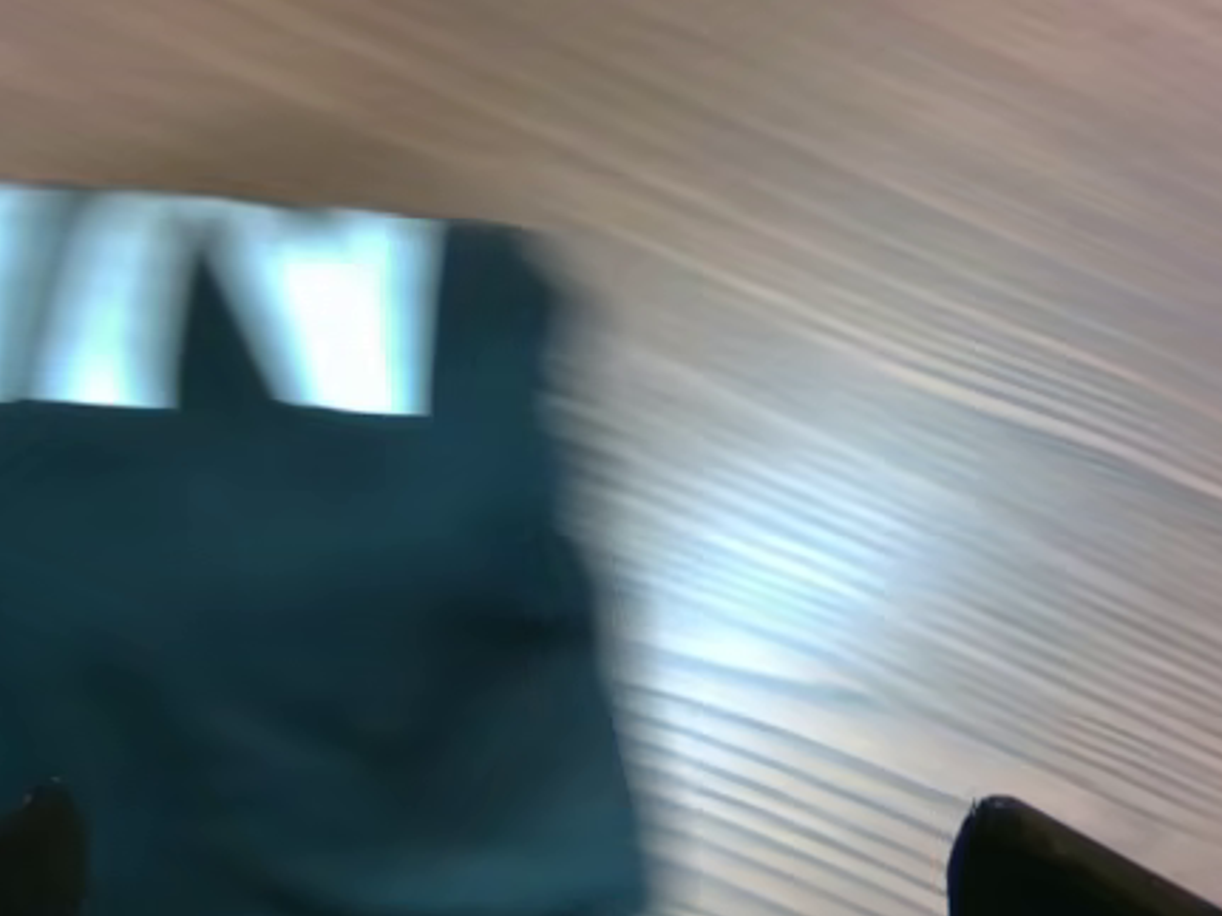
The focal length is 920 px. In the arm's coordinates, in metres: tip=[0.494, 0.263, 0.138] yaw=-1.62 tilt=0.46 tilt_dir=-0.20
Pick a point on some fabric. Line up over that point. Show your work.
Fabric: at (129, 460)
Where the gripper would land: (480, 633)
Gap right in the picture ≈ -0.088 m
Gap up in the picture ≈ 0.044 m
Picture right, in the arm's axes = (cos(yaw), sin(yaw)) = (cos(-1.62), sin(-1.62)) = (-0.049, -0.999)
Picture up, in the arm's axes = (-sin(yaw), cos(yaw)) = (0.999, -0.049)
Move = gap right · picture right + gap up · picture up = -0.088 · (-0.049, -0.999) + 0.044 · (0.999, -0.049) = (0.048, 0.086) m
Target = tip + move = (0.494, 0.263) + (0.048, 0.086) = (0.542, 0.349) m
Distance to move = √(0.048² + 0.086²) = 0.098 m
Lined up to begin with (within 0.02 m)? 0.098 ≥ 0.02, so no
